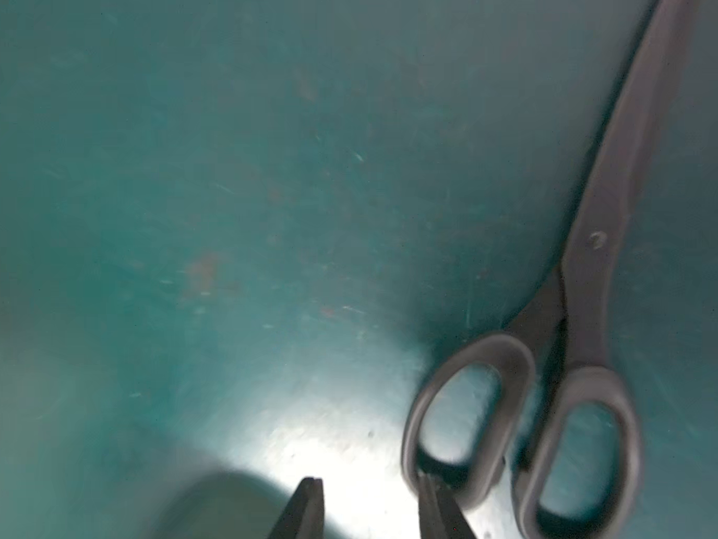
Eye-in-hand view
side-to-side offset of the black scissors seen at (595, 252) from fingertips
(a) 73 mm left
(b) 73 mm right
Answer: b
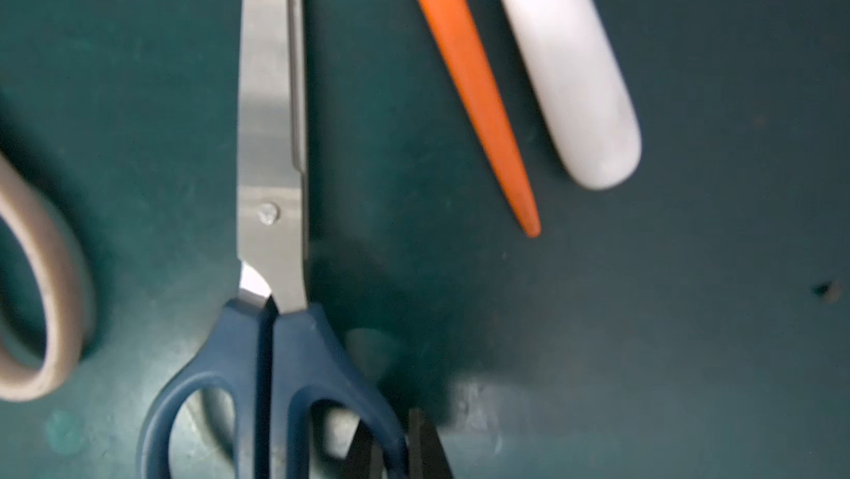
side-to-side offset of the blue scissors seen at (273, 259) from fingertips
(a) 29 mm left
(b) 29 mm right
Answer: a
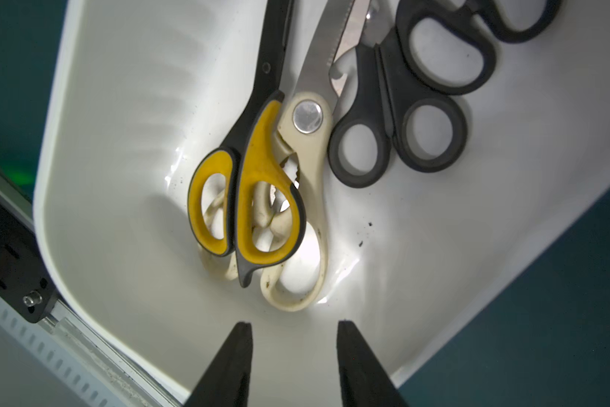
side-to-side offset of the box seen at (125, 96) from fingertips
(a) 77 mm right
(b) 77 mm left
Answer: b
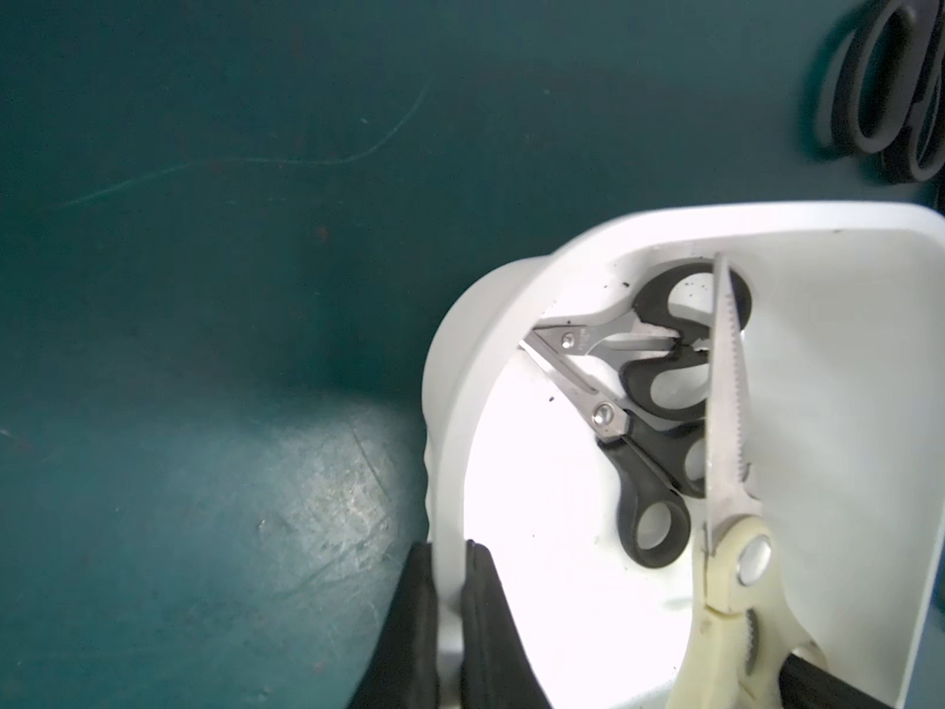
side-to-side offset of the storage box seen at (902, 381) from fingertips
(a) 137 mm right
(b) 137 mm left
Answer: a
